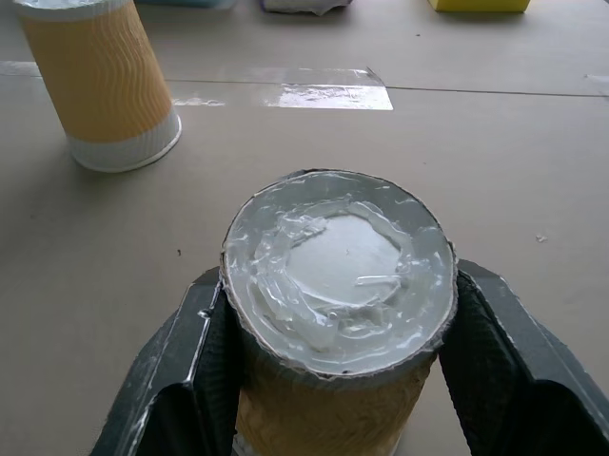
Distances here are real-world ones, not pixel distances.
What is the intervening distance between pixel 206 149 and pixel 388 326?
20.2 cm

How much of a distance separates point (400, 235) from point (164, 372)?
2.31 inches

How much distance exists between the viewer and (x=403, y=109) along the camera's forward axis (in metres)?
0.28

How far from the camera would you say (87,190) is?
0.22 metres

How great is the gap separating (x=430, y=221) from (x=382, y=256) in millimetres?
16

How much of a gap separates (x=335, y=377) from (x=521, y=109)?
0.944ft

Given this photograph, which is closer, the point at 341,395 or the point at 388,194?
the point at 341,395

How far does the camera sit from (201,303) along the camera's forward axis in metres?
0.07

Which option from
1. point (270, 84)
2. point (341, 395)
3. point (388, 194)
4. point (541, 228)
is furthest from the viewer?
point (270, 84)

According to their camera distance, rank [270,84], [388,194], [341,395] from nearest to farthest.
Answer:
[341,395] → [388,194] → [270,84]

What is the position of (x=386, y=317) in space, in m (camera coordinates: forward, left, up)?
(0.076, -0.018, -0.018)

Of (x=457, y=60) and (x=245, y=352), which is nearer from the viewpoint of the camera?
(x=245, y=352)

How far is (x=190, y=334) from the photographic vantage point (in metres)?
0.07

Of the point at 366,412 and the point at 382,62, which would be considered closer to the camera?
the point at 366,412

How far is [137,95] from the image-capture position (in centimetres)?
21.2

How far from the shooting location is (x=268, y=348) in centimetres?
7.0

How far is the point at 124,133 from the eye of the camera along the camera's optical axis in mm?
218

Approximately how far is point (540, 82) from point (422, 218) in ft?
0.95

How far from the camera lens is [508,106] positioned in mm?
281

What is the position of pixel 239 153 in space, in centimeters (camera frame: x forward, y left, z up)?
(24.5, 4.0, 4.9)

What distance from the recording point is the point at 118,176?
0.23 metres

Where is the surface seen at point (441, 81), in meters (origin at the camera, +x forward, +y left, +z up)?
(0.303, -0.114, 0.120)
